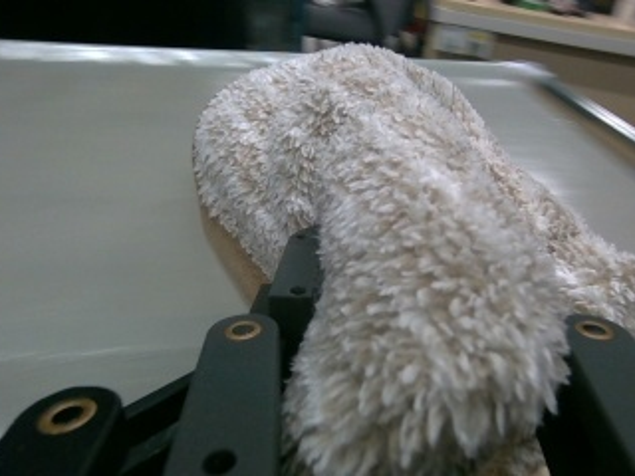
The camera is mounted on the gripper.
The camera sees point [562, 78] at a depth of 1.29 m.
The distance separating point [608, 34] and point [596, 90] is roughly 0.16 m.
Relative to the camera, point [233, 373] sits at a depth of 0.06 m.
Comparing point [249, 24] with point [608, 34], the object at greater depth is point [249, 24].
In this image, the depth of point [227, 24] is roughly 1.41 m.
